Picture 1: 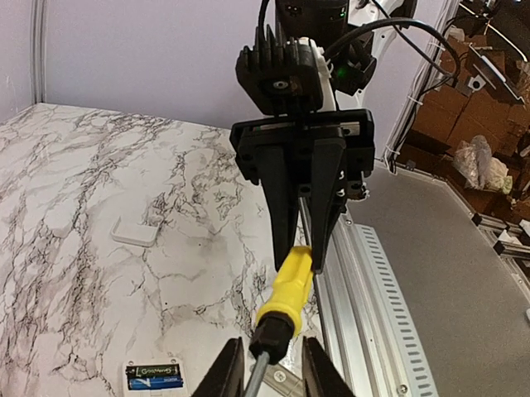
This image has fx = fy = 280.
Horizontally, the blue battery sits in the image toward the left.
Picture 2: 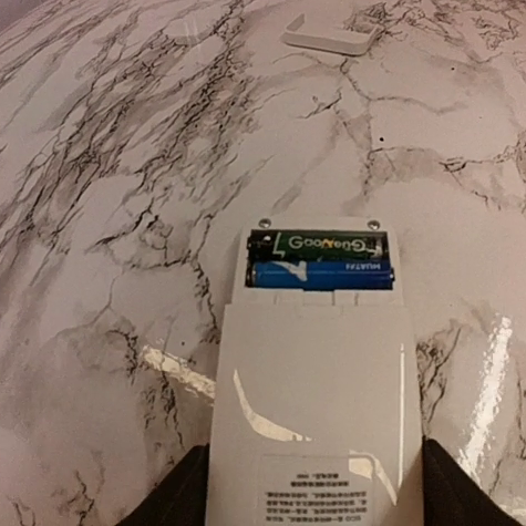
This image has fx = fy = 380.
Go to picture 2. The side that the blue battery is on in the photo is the right.
